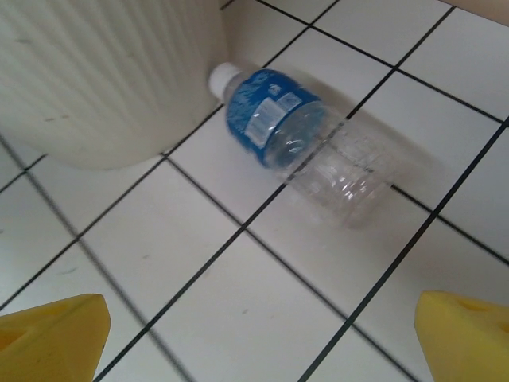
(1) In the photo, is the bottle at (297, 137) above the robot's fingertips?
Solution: Yes.
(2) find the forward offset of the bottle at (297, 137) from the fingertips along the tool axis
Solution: In the pointing direction, the distance still to close between the jaws and the bottle at (297, 137) is 0.141 meters.
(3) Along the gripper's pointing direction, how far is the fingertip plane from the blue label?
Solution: The blue label lies ahead of the gripper tips, along the gripper axis, by 0.150 meters.
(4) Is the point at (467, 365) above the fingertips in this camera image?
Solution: No.
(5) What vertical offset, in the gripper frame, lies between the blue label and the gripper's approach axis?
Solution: In the eye-in-hand camera, the up/down gap between the gripper's aim and the blue label is 0.037 meters up.
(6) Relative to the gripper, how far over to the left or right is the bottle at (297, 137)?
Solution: The horizontal offset in the image from the tool tip to the bottle at (297, 137) is 0.027 meters right.
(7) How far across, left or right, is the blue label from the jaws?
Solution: In the left-right direction, the blue label is displaced from the claw by 0.007 meters right.
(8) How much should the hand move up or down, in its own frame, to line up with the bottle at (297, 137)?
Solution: From the hand camera's perspective, the bottle at (297, 137) is offset from the gripper centerline by 0.012 meters up.
